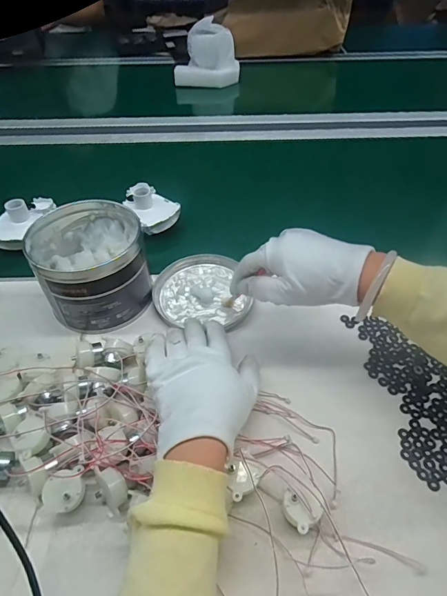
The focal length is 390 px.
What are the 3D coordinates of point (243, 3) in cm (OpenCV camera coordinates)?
(5.3, -77.0, 101.6)

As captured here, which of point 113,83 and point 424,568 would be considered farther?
point 113,83

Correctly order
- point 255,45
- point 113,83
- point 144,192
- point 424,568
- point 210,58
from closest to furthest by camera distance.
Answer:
point 424,568
point 144,192
point 210,58
point 255,45
point 113,83

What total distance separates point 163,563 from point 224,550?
0.091m

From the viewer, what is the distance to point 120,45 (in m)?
1.215

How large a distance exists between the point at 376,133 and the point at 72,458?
0.821 meters

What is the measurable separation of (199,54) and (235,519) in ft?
3.382

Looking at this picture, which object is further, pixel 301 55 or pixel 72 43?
pixel 72 43

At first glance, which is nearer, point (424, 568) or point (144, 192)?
point (424, 568)

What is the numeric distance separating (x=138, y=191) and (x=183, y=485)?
1.443ft

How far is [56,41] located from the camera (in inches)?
53.67

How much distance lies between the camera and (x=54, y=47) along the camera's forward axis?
4.493 feet

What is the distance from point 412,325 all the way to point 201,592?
0.835ft

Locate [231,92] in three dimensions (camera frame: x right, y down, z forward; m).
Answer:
(0.021, -0.547, 1.031)

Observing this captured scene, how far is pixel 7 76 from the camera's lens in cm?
122.8

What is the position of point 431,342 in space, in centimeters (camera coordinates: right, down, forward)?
(17.6, 3.8, 32.8)

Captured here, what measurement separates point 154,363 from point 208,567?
0.171 m

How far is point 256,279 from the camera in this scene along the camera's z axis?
1.267 feet

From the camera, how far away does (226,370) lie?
36.0 centimetres

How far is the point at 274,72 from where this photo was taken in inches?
45.41

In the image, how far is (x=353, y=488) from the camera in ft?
1.132

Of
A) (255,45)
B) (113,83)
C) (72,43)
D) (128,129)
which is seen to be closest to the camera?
(128,129)

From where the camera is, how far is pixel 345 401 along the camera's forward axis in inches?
15.84
